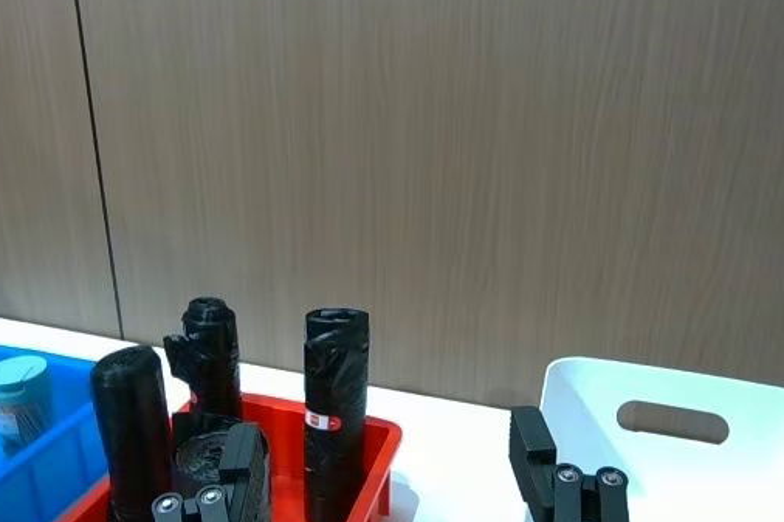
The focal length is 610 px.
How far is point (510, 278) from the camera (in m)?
0.572
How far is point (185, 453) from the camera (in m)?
0.287
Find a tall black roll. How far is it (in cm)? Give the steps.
Location: (335, 349)
Edges: (306, 419), (363, 419)
Apparent span = 363 - 306 = 57 px
Real span ≈ 4.1 cm
Distance from the camera = focal length * real span / apparent span = 610 * 4.1 / 57 = 43.9 cm
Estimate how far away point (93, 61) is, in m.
0.642
